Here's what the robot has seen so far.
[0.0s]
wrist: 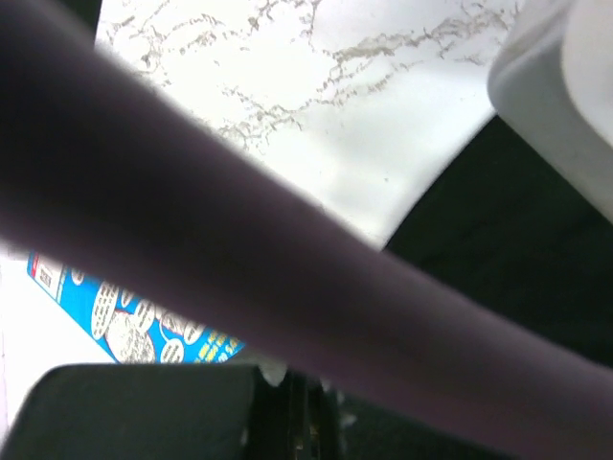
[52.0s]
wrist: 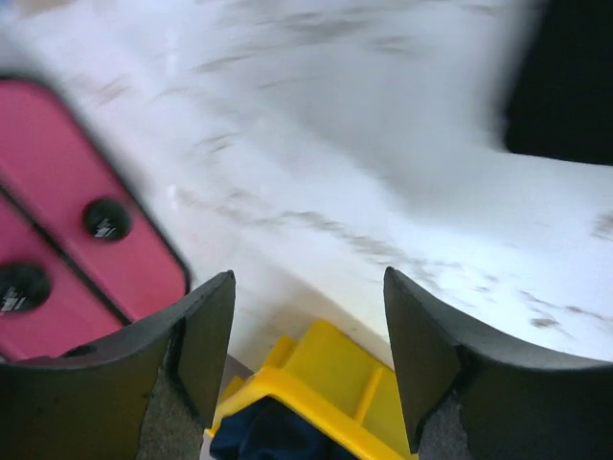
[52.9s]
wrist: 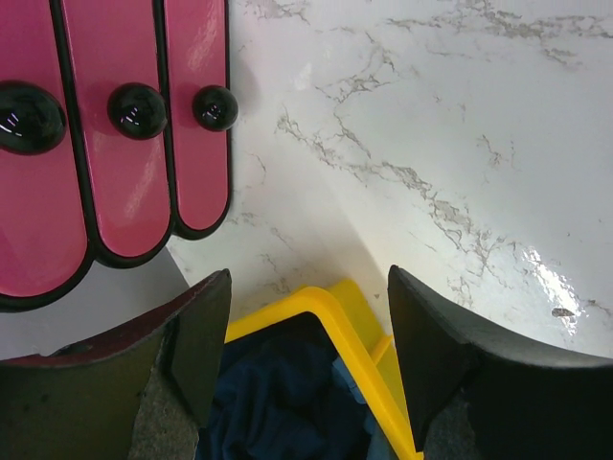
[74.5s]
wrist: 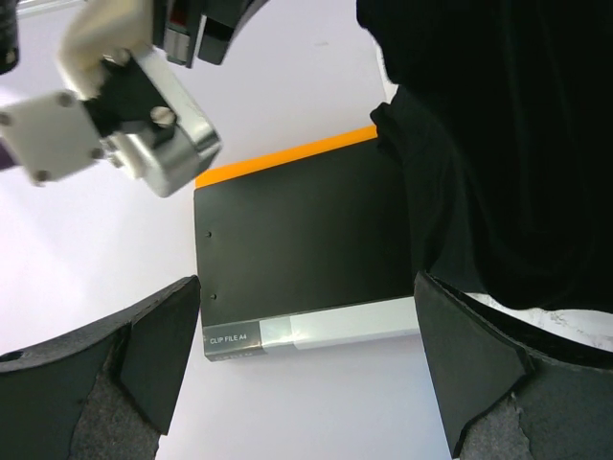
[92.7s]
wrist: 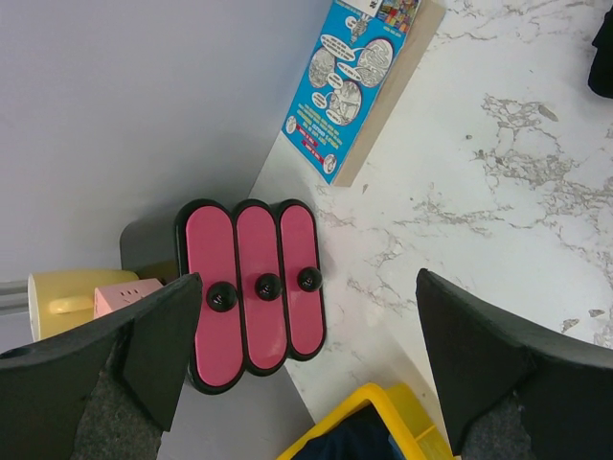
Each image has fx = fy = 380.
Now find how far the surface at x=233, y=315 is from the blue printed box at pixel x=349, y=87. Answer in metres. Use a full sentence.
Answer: The actual distance between the blue printed box at pixel x=349, y=87 and the surface at x=233, y=315 is close to 0.269 meters.
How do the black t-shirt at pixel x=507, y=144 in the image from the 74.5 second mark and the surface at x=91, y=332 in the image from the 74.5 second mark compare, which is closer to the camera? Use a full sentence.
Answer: Comparing how far the black t-shirt at pixel x=507, y=144 in the image from the 74.5 second mark and the surface at x=91, y=332 in the image from the 74.5 second mark are from the camera, the nearer is the surface at x=91, y=332 in the image from the 74.5 second mark.
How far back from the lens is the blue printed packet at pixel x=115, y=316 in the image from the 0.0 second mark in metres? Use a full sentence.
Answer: From the lens, the blue printed packet at pixel x=115, y=316 in the image from the 0.0 second mark is about 0.239 meters away.
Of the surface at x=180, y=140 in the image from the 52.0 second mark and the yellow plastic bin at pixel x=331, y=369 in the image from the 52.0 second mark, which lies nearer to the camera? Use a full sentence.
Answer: Of the yellow plastic bin at pixel x=331, y=369 in the image from the 52.0 second mark and the surface at x=180, y=140 in the image from the 52.0 second mark, the one nearer the lens is the surface at x=180, y=140 in the image from the 52.0 second mark.
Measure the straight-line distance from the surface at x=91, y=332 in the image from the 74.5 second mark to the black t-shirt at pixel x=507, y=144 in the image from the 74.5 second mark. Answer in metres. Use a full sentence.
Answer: The distance separating the surface at x=91, y=332 in the image from the 74.5 second mark and the black t-shirt at pixel x=507, y=144 in the image from the 74.5 second mark is roughly 0.172 meters.
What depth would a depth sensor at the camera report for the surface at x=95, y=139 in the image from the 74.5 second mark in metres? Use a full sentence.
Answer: The surface at x=95, y=139 in the image from the 74.5 second mark lies at roughly 0.102 meters from the camera.
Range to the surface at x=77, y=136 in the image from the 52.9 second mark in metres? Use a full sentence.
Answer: Seen from the camera, the surface at x=77, y=136 in the image from the 52.9 second mark lies at a depth of 0.189 meters.
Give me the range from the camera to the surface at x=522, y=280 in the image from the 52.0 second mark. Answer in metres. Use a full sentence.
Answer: The surface at x=522, y=280 in the image from the 52.0 second mark is at a depth of 0.158 meters.
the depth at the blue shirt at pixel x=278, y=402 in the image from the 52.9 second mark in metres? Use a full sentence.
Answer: The blue shirt at pixel x=278, y=402 in the image from the 52.9 second mark sits 0.224 meters from the camera.
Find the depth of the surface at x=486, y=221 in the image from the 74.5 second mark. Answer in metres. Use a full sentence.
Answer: The surface at x=486, y=221 in the image from the 74.5 second mark appears at a camera distance of 0.181 meters.
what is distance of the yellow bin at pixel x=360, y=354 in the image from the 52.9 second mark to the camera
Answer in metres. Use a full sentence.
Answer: The yellow bin at pixel x=360, y=354 in the image from the 52.9 second mark is at a depth of 0.222 meters.
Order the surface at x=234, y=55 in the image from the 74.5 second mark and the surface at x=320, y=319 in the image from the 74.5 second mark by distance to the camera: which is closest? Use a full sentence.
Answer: In the depth comparison of the surface at x=234, y=55 in the image from the 74.5 second mark and the surface at x=320, y=319 in the image from the 74.5 second mark, the closer one is the surface at x=320, y=319 in the image from the 74.5 second mark.
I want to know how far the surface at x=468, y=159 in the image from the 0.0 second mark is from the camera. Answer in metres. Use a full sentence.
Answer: Measured from the camera, the surface at x=468, y=159 in the image from the 0.0 second mark is 0.155 meters away.
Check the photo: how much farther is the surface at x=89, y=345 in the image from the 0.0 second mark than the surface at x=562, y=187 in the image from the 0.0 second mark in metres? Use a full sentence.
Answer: From the viewpoint, the surface at x=89, y=345 in the image from the 0.0 second mark is farther than the surface at x=562, y=187 in the image from the 0.0 second mark by approximately 0.139 meters.
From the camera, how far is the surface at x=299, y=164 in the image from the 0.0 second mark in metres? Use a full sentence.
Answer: The picture puts the surface at x=299, y=164 in the image from the 0.0 second mark at a depth of 0.187 meters.
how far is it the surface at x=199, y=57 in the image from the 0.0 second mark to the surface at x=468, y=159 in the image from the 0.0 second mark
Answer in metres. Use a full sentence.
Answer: The estimated distance from the surface at x=468, y=159 in the image from the 0.0 second mark to the surface at x=199, y=57 in the image from the 0.0 second mark is 0.142 meters.
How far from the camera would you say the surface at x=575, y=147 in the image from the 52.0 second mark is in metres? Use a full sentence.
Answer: The camera sees the surface at x=575, y=147 in the image from the 52.0 second mark at a depth of 0.116 meters.
